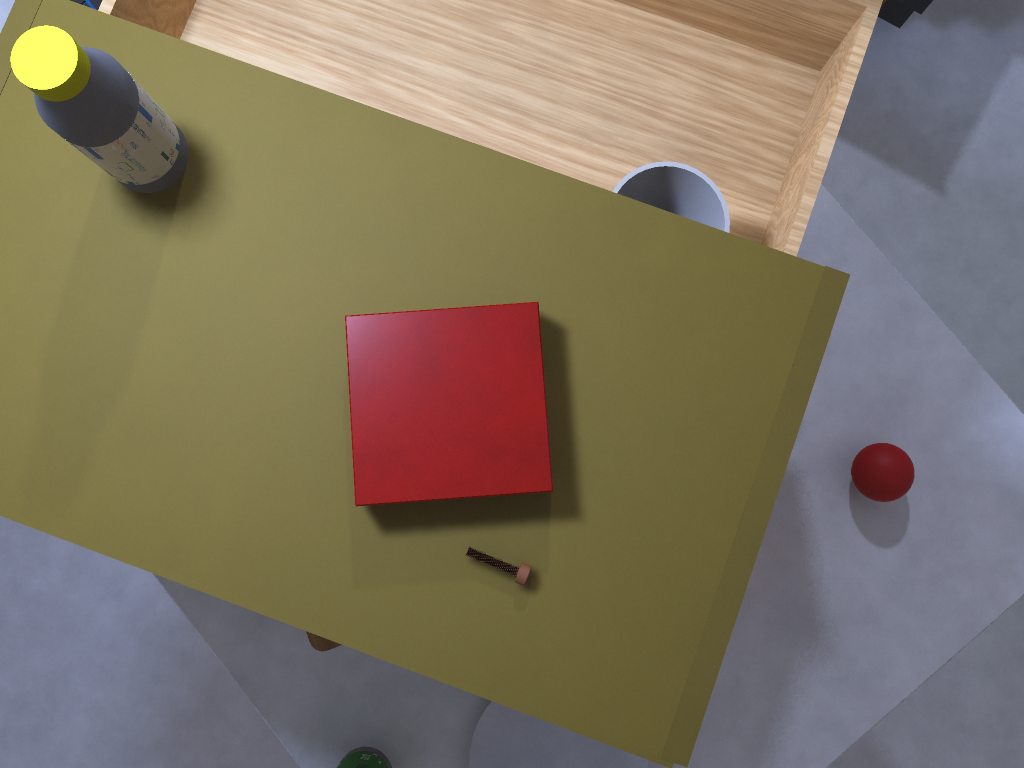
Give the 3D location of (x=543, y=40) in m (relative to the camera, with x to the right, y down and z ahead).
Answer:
(0.023, -0.250, 0.686)

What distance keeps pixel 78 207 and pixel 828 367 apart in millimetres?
702

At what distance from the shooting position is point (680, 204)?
24.42 inches

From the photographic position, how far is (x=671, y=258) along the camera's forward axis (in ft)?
1.756

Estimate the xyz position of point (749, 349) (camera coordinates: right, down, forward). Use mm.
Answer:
(133, -19, 529)

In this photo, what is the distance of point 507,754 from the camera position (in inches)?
35.41

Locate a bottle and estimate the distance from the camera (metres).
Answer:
(100, 109), 0.447 metres

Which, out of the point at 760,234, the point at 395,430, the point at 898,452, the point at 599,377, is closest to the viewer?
the point at 395,430

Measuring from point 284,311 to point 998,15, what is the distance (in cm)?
166.5

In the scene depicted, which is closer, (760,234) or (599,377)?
(599,377)

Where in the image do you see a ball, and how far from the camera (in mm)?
(882,472), 880 mm

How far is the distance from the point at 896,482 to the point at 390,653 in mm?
564

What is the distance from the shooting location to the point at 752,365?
52.8 centimetres

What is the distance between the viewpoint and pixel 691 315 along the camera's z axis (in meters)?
0.532

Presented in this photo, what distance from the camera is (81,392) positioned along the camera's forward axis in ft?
1.728

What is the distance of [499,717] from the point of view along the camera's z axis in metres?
0.896

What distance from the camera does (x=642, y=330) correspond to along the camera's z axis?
0.531m

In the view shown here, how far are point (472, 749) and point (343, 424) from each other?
0.490 m

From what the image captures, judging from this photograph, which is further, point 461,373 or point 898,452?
point 898,452
